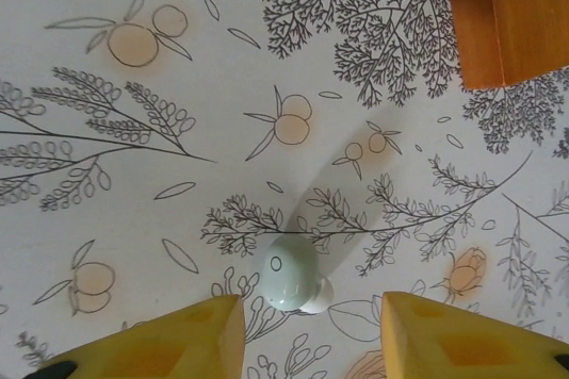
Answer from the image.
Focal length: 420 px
the pale bud width ... 1.9 cm.
